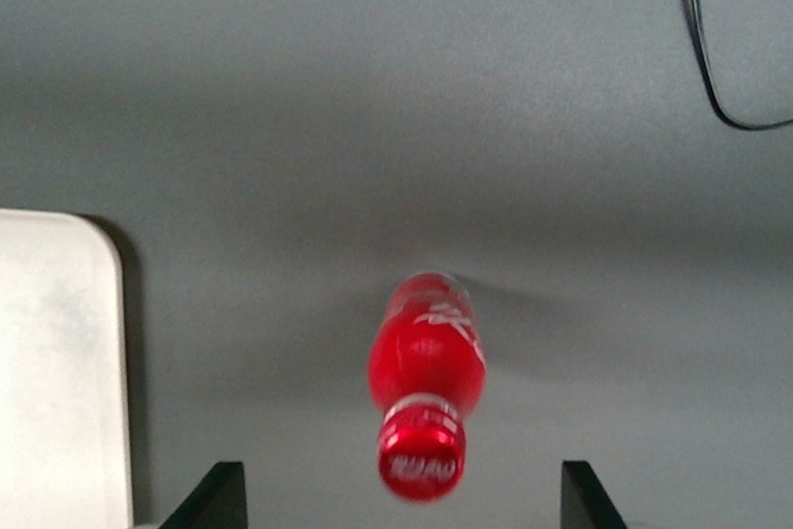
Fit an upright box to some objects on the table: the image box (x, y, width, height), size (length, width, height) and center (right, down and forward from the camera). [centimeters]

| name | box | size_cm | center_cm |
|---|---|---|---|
| red plastic bottle | [369, 273, 117, 228] | [4.7, 4.3, 18.0] | [1.5, 3.7, 24.5] |

